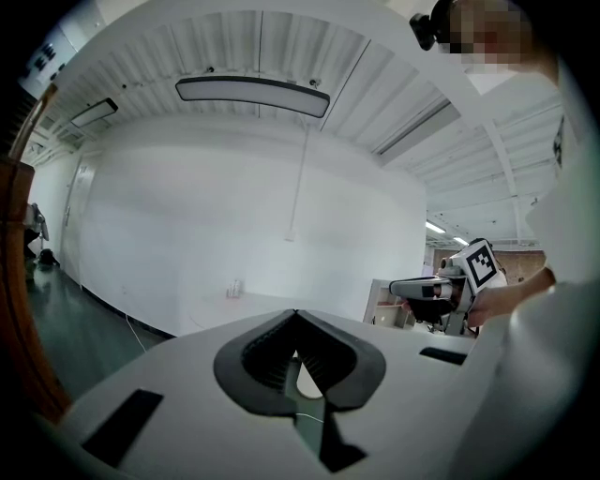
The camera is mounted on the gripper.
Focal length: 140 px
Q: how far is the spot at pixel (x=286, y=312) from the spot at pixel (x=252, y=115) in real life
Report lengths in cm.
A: approx 186.3 cm
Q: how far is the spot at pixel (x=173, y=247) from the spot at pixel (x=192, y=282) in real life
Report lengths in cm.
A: approx 37.6 cm
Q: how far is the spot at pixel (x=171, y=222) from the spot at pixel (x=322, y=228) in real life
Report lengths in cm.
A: approx 145.0 cm
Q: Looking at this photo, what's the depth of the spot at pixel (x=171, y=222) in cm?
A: About 105.1 cm from the camera.
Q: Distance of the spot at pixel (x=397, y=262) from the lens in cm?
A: Maybe 150.5 cm.
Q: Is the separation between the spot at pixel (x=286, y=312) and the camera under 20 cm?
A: yep
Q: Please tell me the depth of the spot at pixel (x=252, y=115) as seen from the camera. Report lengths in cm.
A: It's about 121.3 cm away.
